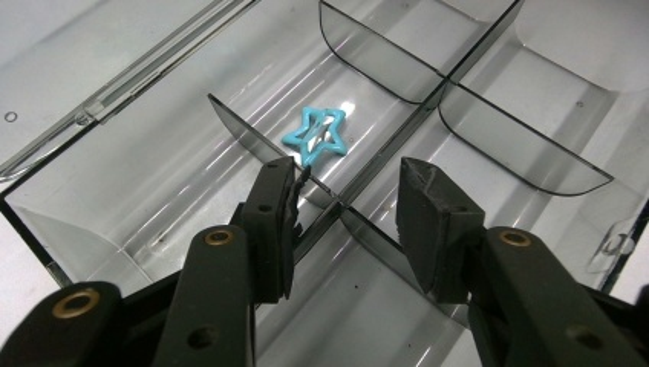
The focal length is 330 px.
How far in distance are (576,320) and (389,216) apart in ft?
0.27

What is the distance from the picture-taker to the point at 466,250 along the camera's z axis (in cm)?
6.3

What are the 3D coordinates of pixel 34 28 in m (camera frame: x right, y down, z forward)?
(-0.145, -0.078, 0.165)

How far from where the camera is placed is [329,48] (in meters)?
0.15

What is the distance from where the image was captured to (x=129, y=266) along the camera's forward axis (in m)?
0.12

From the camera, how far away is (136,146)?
0.14 metres

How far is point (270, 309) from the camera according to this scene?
112 millimetres

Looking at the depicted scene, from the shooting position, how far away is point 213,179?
13.0 cm

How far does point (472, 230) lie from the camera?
0.203 feet

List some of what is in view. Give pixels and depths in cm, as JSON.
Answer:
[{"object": "blue star", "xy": [314, 135], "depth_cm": 13.2}]

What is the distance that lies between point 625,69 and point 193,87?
0.19 meters

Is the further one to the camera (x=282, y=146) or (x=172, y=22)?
(x=172, y=22)

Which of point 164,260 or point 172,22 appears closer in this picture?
point 164,260

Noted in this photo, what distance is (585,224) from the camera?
121 millimetres

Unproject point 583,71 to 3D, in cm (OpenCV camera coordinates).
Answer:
(11.5, -5.0, 14.7)

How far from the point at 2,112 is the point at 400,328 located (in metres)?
0.19

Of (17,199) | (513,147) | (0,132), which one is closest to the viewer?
(17,199)

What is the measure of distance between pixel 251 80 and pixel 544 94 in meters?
0.13
